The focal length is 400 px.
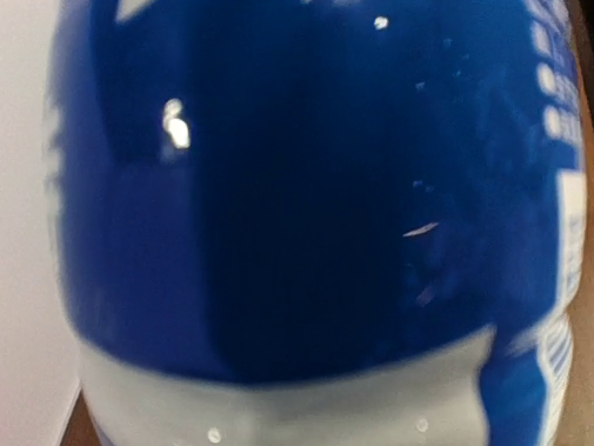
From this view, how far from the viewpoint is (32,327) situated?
49.0cm

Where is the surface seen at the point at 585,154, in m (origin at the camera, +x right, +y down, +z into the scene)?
(0.329, -0.084, 0.367)

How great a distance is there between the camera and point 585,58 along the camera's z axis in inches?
3.25

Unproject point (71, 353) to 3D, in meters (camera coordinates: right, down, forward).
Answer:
(-0.364, 0.200, 0.539)

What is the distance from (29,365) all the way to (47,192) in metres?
0.258

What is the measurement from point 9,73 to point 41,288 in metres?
0.320

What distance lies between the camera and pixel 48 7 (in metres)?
0.489

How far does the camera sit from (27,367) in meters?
0.475

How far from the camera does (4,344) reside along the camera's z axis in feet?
1.471

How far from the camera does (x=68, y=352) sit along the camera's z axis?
535 millimetres

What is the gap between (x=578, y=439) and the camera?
0.716 feet

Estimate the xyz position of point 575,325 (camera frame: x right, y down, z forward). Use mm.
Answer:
(238, 87, 273)

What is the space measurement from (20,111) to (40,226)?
173 millimetres

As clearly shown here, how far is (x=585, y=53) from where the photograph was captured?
3.24 inches

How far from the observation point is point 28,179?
494 mm

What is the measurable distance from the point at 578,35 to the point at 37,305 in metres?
0.651
